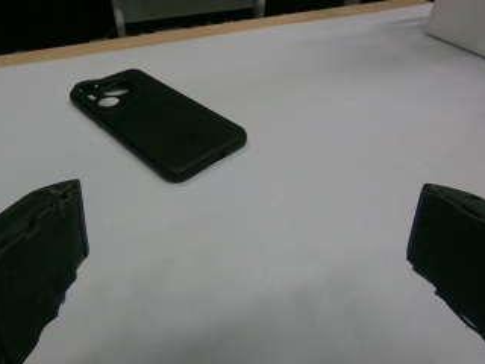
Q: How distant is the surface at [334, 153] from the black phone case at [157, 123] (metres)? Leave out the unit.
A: 0.141
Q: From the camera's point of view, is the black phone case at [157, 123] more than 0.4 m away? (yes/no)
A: No
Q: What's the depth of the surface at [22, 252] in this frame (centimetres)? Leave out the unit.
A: 6.0
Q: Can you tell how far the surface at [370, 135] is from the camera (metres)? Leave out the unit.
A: 0.278
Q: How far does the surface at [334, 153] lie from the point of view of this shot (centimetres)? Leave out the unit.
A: 25.7
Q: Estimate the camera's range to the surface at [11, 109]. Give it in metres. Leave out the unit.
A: 0.281
